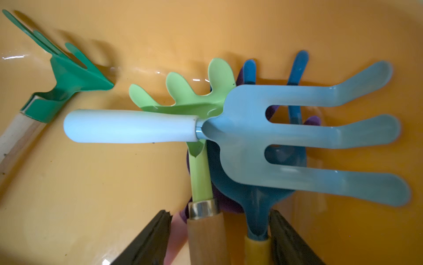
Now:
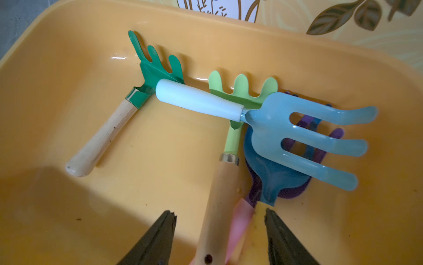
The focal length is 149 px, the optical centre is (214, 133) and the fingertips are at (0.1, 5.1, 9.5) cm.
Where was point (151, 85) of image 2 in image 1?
[65, 87]
